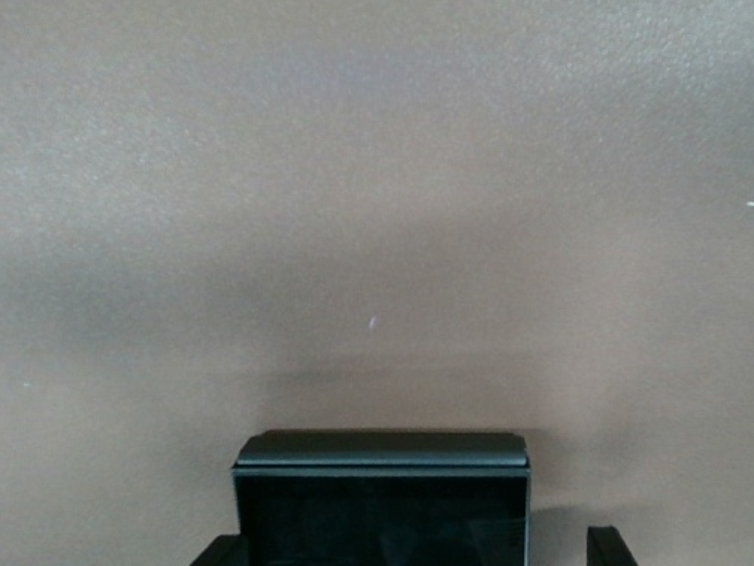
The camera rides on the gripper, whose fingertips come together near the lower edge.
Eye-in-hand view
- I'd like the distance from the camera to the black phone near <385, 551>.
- 142 mm
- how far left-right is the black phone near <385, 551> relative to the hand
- left by 7 mm
